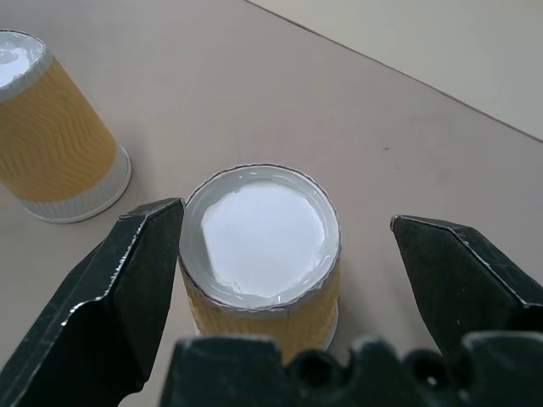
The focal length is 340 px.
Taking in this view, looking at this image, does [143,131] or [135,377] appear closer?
[135,377]

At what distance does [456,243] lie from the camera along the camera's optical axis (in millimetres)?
73

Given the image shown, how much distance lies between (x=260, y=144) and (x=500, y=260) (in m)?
0.171

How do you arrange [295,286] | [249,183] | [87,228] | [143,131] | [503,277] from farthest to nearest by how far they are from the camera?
1. [143,131]
2. [87,228]
3. [249,183]
4. [295,286]
5. [503,277]

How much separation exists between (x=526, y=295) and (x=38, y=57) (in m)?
0.186

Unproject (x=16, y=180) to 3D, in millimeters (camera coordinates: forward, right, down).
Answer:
(164, -125, -11)

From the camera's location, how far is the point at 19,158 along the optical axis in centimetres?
15.5

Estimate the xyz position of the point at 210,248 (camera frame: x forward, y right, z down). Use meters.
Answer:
(0.102, -0.018, 0.014)

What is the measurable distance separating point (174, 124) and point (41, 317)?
0.634 ft

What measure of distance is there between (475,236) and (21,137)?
177 millimetres

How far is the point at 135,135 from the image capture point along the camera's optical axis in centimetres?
22.6

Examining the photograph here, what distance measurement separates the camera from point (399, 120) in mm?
236

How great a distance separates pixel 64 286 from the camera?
0.059 metres

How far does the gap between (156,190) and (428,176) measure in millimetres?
166

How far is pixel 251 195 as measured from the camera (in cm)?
11.3

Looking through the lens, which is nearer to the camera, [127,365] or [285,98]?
[127,365]

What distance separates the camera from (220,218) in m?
0.108

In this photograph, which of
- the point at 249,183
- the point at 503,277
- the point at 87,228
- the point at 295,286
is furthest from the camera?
the point at 87,228

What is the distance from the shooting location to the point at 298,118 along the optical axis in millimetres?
237

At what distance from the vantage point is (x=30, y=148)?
15.4 cm

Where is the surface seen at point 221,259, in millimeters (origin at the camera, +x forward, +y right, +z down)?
(99, -14, 17)

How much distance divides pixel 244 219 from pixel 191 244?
0.062ft

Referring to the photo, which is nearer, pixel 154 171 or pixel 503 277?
pixel 503 277
